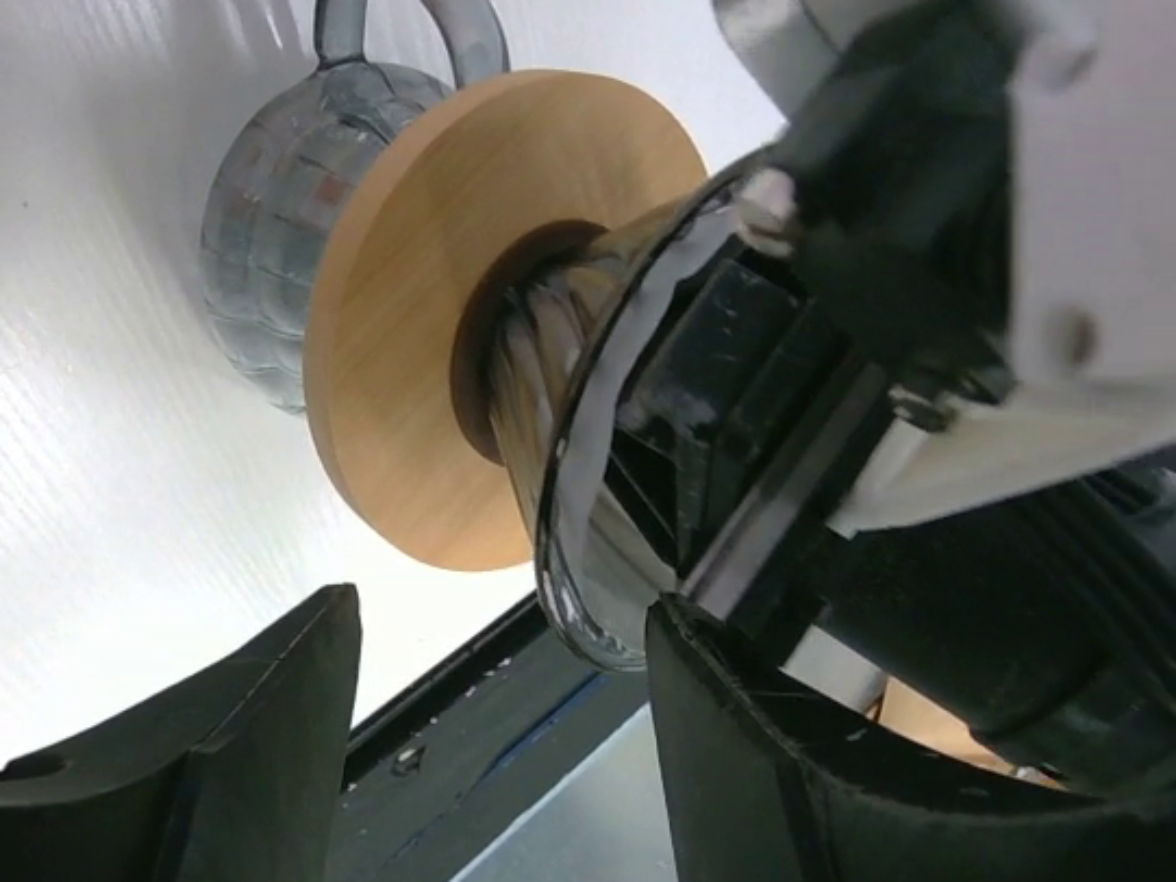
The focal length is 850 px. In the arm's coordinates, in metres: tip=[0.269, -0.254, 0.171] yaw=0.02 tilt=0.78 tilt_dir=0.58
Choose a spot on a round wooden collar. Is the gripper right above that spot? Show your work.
Round wooden collar: pixel (522, 153)
Going straight down, the gripper lands at: (346, 505)
Offset right in the image ≈ 0.044 m
Offset up in the image ≈ 0.069 m
Image right, in the arm's axes = (cos(yaw), sin(yaw)) = (cos(0.02), sin(0.02)) = (1.000, 0.020)
Image up, in the arm's axes = (-sin(yaw), cos(yaw)) = (-0.020, 1.000)
Move = offset right × image right + offset up × image up = 0.044 × (1.000, 0.020) + 0.069 × (-0.020, 1.000) = (0.043, 0.070) m
Goal = tip + move = (0.269, -0.254) + (0.043, 0.070) = (0.312, -0.184) m
Length of the move = √(0.043² + 0.070²) = 0.082 m
Lined up (within 0.02 m)? 0.082 ≥ 0.02, so no
